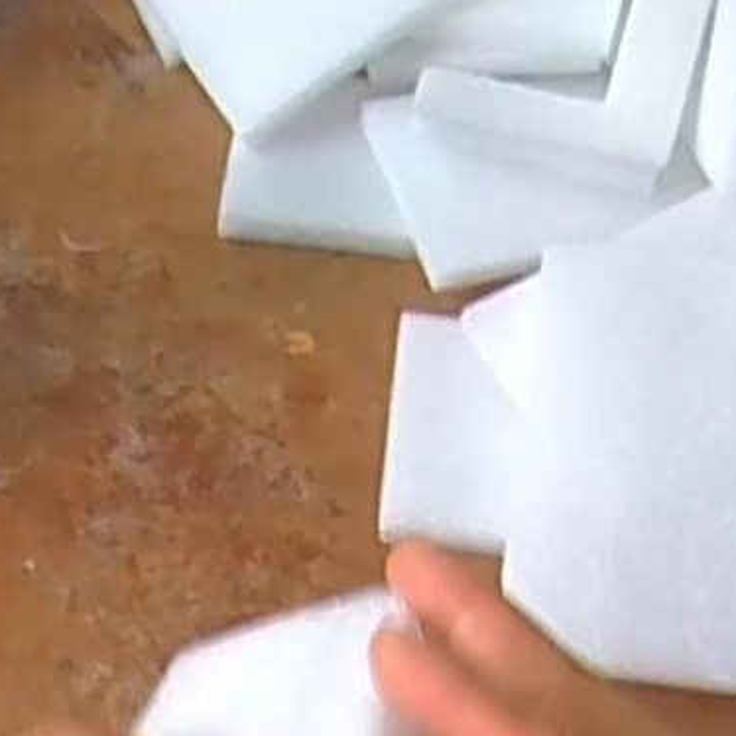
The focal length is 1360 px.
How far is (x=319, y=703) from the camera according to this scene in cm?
25.0

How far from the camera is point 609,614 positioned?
48.4cm

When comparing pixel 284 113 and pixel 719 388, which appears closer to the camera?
pixel 719 388

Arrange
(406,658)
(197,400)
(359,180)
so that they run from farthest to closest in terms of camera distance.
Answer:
(359,180)
(197,400)
(406,658)

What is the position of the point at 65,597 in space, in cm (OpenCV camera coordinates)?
(-11.4, 8.6, 50.3)

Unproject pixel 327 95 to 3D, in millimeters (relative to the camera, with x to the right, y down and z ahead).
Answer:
(-20, -129, 668)

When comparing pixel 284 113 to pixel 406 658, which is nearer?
pixel 406 658

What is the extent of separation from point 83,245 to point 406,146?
0.511 feet

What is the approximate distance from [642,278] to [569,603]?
143 mm

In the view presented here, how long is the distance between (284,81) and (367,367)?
0.555ft

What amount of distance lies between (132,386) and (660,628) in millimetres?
237

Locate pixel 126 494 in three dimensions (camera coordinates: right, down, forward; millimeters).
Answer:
(-96, 50, 536)

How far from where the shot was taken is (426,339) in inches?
22.87

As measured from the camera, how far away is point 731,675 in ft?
1.560

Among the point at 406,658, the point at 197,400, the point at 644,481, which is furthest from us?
the point at 197,400

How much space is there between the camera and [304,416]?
1.866 ft

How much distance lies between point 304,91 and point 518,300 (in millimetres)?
180

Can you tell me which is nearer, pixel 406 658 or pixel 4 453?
pixel 406 658

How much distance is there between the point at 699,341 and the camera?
54.2 cm

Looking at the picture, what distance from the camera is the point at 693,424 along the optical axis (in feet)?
1.722

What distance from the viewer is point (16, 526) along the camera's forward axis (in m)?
0.520

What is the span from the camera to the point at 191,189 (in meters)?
0.641

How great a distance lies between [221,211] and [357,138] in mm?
76
